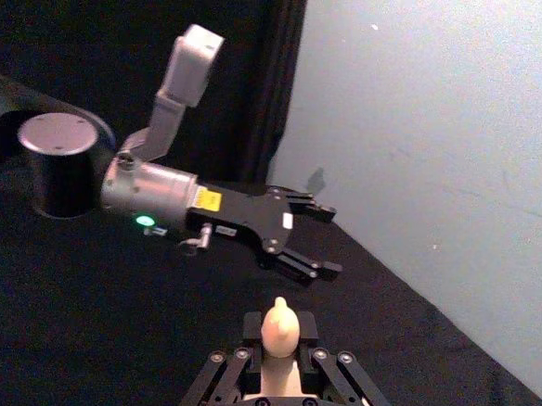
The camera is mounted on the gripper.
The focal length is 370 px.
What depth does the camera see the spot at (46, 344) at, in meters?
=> I'd estimate 0.304 meters.
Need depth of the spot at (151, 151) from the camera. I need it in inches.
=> 11.5 inches from the camera.
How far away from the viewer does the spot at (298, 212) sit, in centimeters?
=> Looks like 38.7 centimeters.
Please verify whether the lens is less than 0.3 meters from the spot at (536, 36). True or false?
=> False
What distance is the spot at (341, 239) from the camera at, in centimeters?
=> It's roughly 67.5 centimeters from the lens.
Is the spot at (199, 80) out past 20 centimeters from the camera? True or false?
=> True
